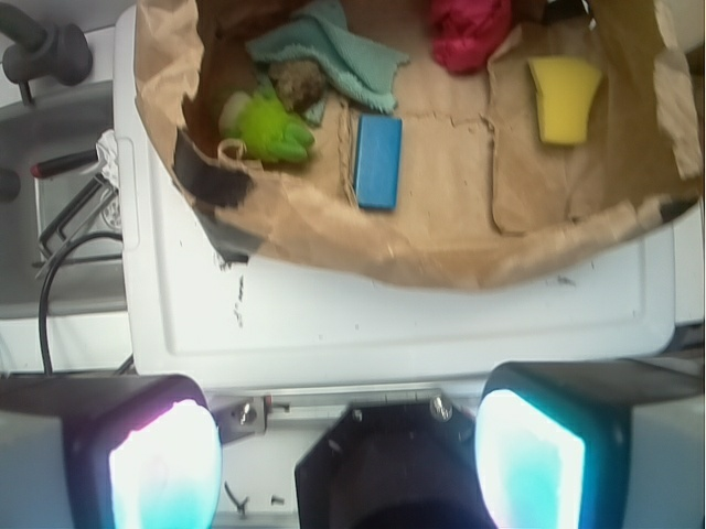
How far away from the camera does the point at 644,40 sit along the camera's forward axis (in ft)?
0.548

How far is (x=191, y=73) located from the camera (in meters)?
0.147

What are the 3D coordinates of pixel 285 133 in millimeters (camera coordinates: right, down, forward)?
(-33, -89, 238)

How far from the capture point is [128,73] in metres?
0.255

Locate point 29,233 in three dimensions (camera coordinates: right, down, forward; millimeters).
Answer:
(-240, -28, 267)

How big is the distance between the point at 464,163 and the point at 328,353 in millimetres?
171

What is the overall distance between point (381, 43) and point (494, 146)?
11.5cm

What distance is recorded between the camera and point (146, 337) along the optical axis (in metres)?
0.250

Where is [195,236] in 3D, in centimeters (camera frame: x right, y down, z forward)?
(-9.8, -2.3, 25.5)

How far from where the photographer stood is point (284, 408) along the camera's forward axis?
0.255 metres

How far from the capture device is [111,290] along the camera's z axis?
0.863 feet

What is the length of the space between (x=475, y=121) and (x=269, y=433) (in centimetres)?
27.4

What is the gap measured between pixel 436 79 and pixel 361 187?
0.345 ft

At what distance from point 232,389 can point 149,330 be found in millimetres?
71

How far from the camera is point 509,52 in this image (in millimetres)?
251

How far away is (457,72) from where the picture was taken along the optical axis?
0.266 meters

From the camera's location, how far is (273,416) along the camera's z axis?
0.840ft

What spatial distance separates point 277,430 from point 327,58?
0.258 meters
